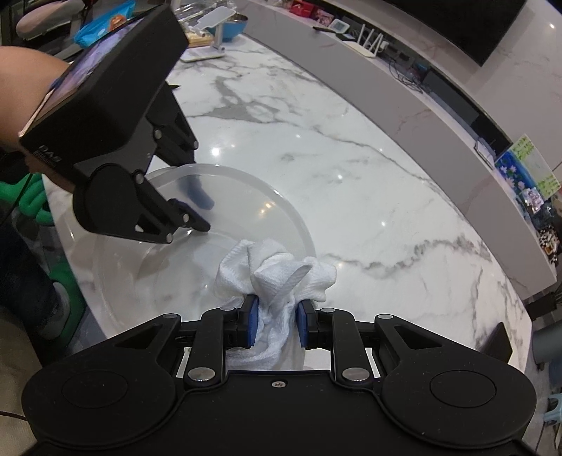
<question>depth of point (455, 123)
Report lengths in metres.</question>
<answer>~1.123 m.</answer>
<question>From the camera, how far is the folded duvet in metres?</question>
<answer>Folded duvet not found.</answer>
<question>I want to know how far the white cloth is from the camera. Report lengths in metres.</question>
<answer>~0.115 m.</answer>
